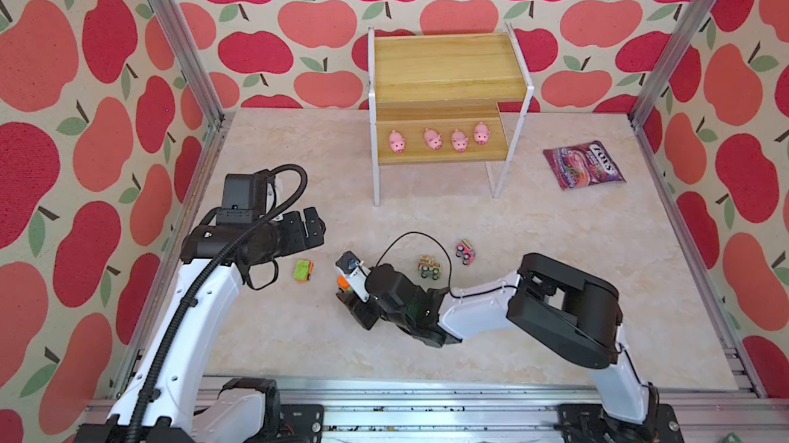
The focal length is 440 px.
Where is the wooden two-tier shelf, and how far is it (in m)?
(437, 100), 0.800 m
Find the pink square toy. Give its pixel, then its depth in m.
(434, 140), 0.934 m
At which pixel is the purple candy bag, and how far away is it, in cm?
(573, 166), 108.7 cm
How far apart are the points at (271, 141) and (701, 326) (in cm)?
106.2
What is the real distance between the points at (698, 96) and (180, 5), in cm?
121.7
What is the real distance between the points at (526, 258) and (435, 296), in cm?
21.4
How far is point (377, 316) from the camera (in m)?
0.799
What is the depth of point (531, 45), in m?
1.105
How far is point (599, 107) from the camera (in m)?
1.261
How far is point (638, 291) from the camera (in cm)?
91.0
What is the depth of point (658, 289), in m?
0.919
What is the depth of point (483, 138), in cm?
94.7
